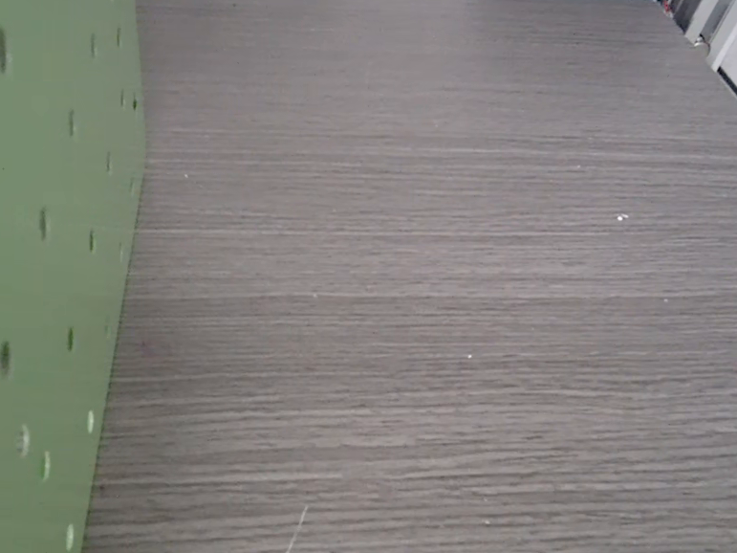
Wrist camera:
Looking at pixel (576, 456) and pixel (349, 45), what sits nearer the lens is pixel (576, 456).
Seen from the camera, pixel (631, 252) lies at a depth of 27.1 cm.
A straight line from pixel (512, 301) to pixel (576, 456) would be 6.1 cm long.
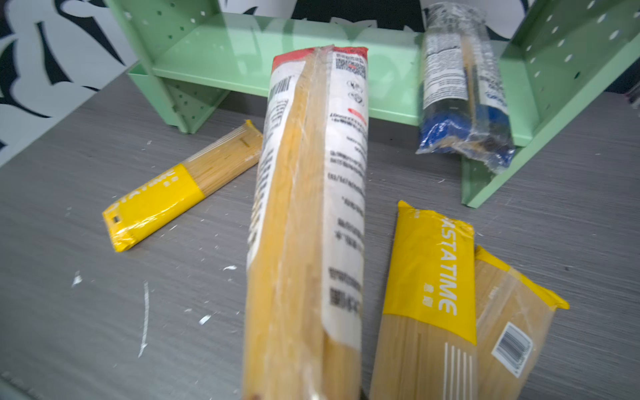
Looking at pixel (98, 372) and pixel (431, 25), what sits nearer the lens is pixel (98, 372).
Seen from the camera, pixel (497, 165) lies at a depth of 20.3 cm.
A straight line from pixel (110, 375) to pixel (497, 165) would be 43.7 cm long.
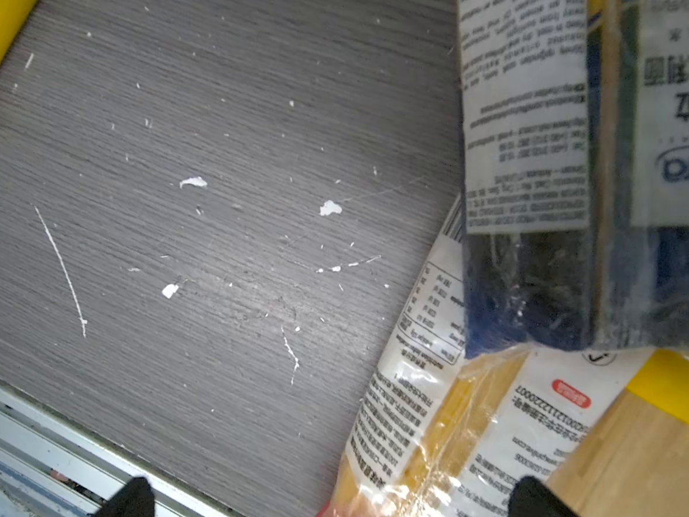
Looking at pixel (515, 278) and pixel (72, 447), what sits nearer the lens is pixel (515, 278).
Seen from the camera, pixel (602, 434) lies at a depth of 14.6 cm.
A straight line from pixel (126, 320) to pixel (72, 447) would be 11.0 cm long.
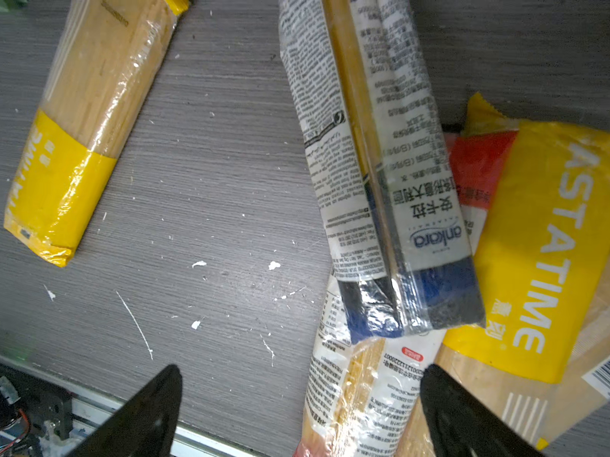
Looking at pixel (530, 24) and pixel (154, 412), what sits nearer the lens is pixel (154, 412).
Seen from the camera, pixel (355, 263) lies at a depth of 14.6 cm.
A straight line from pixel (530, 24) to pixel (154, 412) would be 26.6 cm long.
